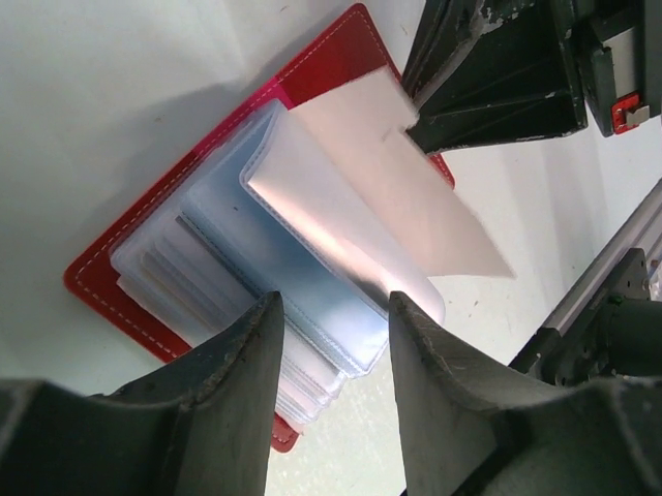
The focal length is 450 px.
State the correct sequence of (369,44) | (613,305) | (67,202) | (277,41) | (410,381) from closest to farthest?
1. (410,381)
2. (67,202)
3. (277,41)
4. (369,44)
5. (613,305)

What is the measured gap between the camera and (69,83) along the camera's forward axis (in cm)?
13.1

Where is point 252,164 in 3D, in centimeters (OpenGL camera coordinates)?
(-2.3, 2.4, -13.0)

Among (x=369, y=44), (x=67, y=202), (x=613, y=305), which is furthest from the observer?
(x=613, y=305)

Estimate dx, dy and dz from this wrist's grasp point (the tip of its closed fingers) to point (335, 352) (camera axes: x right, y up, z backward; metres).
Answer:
(0.000, -0.019, -0.010)

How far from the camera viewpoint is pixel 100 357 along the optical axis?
137 mm

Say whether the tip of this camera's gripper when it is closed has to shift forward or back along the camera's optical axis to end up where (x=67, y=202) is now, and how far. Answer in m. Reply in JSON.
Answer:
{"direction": "back", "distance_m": 0.019}

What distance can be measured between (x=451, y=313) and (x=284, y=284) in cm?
13.3

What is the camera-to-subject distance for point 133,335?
140 millimetres

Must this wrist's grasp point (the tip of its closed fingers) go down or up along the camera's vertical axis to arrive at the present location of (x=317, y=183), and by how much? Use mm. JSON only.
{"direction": "up", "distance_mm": 39}

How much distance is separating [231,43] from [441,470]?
15.3 cm

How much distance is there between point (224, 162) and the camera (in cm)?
13.6

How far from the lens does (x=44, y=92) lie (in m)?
0.13

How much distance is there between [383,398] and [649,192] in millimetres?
438

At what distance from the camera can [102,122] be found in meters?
0.14

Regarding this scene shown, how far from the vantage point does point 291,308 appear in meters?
0.15

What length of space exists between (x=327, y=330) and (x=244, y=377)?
6.7 centimetres

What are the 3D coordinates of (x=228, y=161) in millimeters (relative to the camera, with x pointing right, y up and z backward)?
(-31, 26, -136)

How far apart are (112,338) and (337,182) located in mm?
88

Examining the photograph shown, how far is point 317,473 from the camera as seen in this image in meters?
0.19

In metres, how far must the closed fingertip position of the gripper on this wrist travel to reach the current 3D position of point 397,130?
0.07

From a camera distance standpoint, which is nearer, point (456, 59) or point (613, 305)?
point (456, 59)

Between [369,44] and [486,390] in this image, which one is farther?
[369,44]

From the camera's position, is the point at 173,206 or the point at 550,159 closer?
the point at 173,206

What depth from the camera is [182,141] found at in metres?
0.15

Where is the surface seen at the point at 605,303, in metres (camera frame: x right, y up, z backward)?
(0.223, -0.045, -0.353)

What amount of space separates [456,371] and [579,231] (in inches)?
12.58
